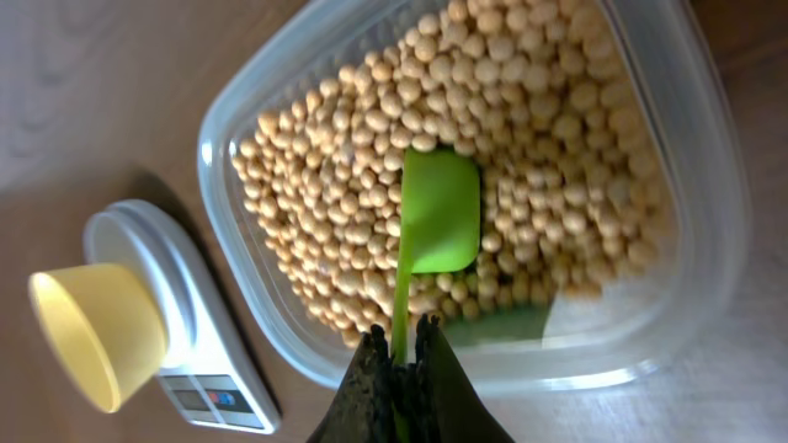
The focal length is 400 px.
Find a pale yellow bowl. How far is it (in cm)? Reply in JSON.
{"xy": [96, 308], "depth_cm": 27.1}
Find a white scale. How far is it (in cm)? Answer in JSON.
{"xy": [136, 239], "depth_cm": 29.3}
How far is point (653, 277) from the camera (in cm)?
9.7
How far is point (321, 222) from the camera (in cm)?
15.3
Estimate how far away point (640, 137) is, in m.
0.09
